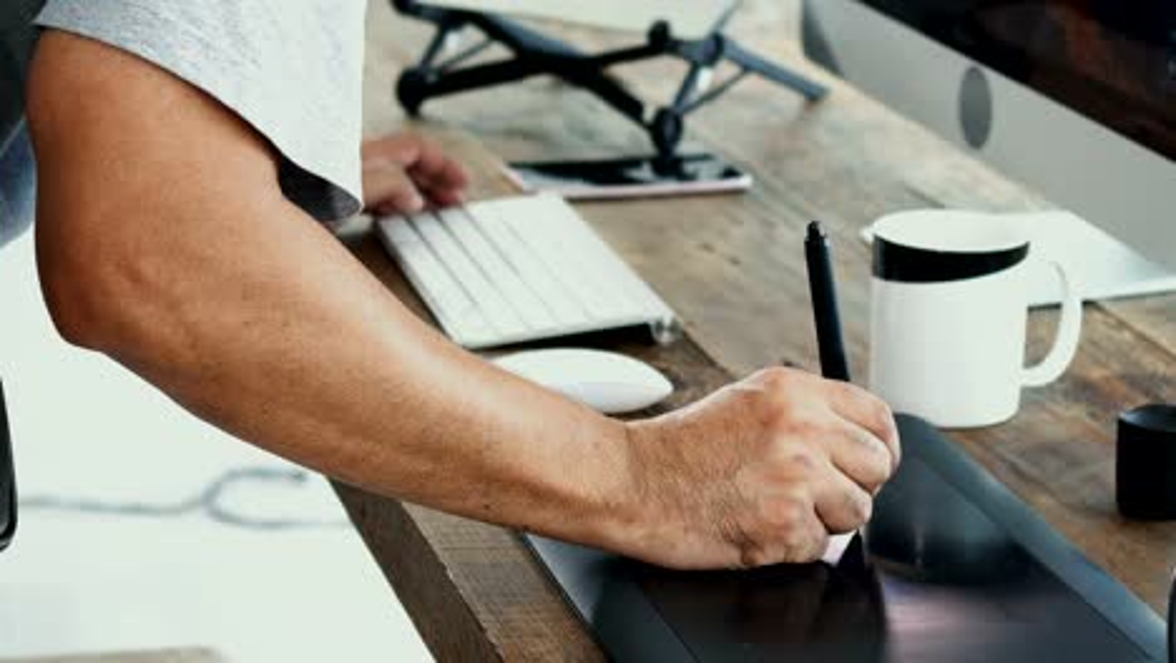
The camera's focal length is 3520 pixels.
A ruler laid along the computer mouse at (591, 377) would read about 9 centimeters.
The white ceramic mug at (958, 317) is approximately 11 centimeters in width.
